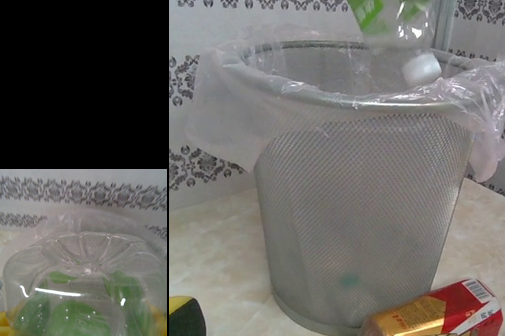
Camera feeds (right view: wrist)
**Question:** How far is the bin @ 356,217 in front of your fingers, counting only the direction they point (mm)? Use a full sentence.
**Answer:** The along-axis distance from the fingertips to the bin @ 356,217 works out to 215mm.

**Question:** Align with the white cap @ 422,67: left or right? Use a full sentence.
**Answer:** Measured against the claw, the white cap @ 422,67 lies right.

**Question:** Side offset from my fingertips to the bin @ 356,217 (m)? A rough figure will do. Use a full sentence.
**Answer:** The left-right offset of the bin @ 356,217 with respect to the end effector is 0.03m to the left.

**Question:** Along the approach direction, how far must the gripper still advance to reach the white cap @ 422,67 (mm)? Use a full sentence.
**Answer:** The white cap @ 422,67 lies ahead of the gripper tips, along the gripper axis, by 266mm.

